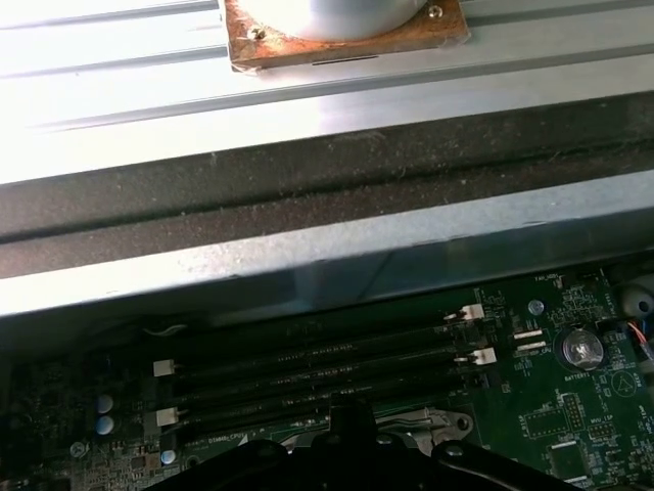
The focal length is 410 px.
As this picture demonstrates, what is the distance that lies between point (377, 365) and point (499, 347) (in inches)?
2.46

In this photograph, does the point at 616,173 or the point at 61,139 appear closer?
the point at 616,173

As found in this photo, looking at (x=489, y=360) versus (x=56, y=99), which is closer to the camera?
(x=489, y=360)

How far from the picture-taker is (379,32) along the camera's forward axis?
0.261 meters

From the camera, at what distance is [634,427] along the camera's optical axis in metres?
0.193

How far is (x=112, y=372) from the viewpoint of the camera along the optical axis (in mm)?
191

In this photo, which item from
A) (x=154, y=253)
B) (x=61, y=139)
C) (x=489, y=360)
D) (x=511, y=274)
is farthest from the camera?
(x=61, y=139)

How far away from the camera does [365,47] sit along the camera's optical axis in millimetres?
263

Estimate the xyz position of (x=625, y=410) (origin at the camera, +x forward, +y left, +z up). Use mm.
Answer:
(195, -146, -78)

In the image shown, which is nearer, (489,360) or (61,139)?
(489,360)

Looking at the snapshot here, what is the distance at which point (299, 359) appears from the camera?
0.639 ft

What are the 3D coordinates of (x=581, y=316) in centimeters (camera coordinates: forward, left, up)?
(20.7, -13.2, -3.4)

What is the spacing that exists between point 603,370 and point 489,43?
0.708 feet

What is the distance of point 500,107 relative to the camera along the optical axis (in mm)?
261

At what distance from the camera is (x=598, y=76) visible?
0.883 feet

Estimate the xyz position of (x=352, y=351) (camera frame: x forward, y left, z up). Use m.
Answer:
(0.196, -0.012, -0.049)

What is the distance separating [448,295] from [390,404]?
6.1 cm

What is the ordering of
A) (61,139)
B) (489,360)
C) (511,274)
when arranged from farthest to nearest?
(61,139) > (511,274) > (489,360)

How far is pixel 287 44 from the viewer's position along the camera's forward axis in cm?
25.9

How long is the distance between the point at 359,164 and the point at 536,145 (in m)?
0.027

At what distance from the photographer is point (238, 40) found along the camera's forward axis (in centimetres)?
25.9

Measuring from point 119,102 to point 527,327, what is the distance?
27.5 cm

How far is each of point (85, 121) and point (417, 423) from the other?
261 mm
